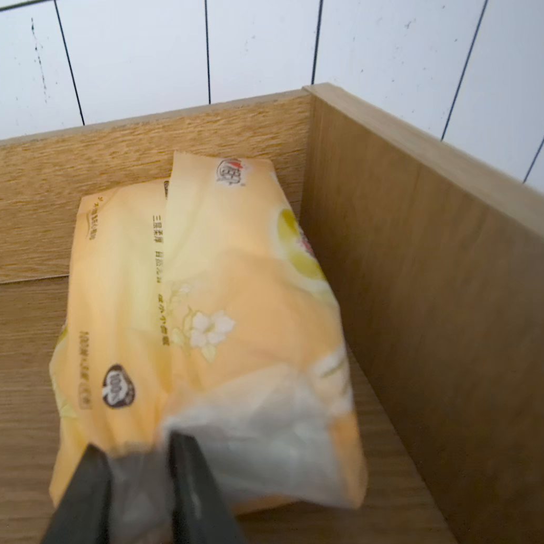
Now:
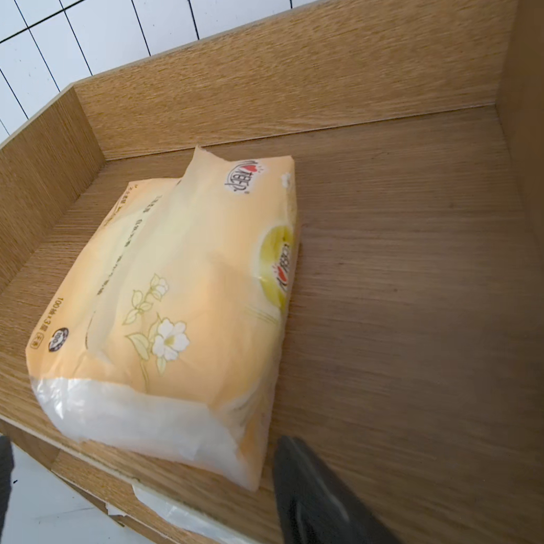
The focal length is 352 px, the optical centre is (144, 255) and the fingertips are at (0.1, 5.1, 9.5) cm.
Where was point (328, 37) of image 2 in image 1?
[129, 166]
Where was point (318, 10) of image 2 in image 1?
[113, 133]
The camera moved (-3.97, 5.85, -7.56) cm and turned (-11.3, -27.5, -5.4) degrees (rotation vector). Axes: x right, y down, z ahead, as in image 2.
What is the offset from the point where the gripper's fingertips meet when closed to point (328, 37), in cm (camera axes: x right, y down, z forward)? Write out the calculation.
Same point in image 1: (129, 166)
Lens distortion: small, but non-square pixels can throw off triangulation
Depth ≈ 22.4 cm
Right of the camera ≈ 11.7 cm
Down from the camera ≈ -13.0 cm
From the fingertips = (right, down, depth) - fingertips = (11.7, -13.0, 22.4) - (0.1, 5.1, 9.5) = (11.6, -18.1, 12.9) cm
Between the fingers? no
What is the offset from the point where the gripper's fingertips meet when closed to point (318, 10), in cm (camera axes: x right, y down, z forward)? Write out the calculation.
Same point in image 1: (113, 133)
Lens distortion: small, but non-square pixels can throw off triangulation
Depth ≈ 21.9 cm
Right of the camera ≈ 10.8 cm
Down from the camera ≈ -14.3 cm
From the fingertips = (right, down, depth) - fingertips = (10.8, -14.3, 21.9) - (0.1, 5.1, 9.5) = (10.7, -19.4, 12.4) cm
Between the fingers? no
